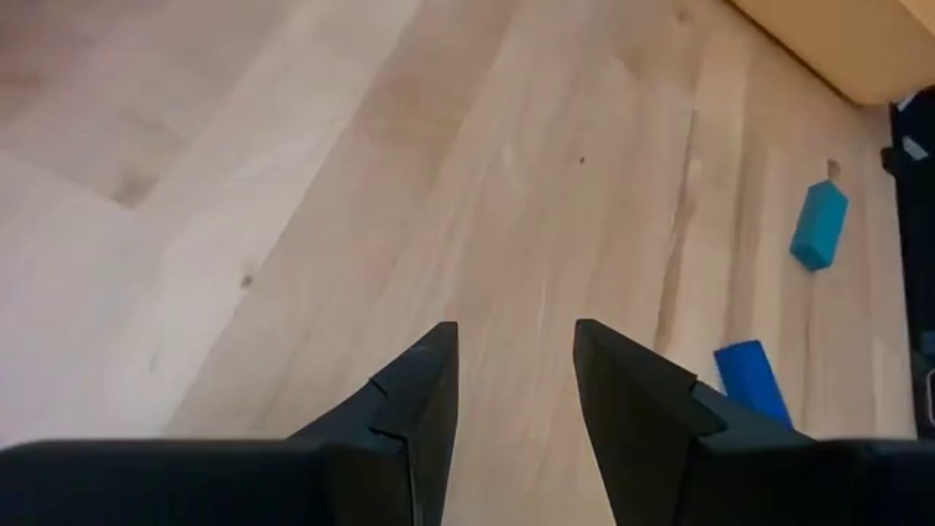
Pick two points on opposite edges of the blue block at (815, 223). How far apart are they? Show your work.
Physical size ≈ 2.8 cm
Edges: (800, 219), (840, 231)
Size in pixels = sqrt((840 - 800)^2 + (231 - 219)^2) = 42 px
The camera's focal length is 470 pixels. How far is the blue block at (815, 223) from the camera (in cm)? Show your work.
Depth = focal length * physical size / size in pixels = 470 * 2.8 / 42 = 31.3 cm
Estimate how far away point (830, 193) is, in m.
0.34
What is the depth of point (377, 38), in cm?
23.2
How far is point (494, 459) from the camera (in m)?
0.20
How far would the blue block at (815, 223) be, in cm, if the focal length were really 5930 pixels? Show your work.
Depth = focal length * physical size / size in pixels = 5930 * 2.8 / 42 = 395.3 cm
